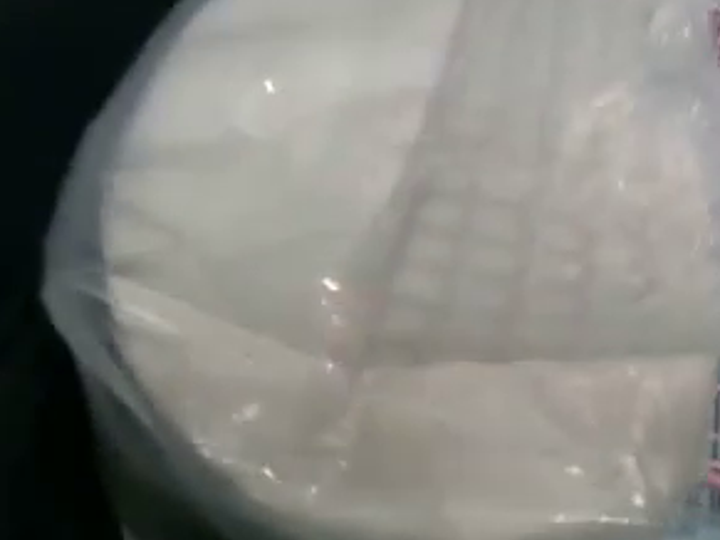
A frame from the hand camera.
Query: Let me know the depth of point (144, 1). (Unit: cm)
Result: 36.8
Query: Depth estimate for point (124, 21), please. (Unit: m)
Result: 0.358
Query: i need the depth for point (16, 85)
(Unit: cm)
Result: 33.4
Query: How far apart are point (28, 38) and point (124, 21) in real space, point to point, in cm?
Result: 3.9
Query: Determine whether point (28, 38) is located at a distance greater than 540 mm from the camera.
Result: no
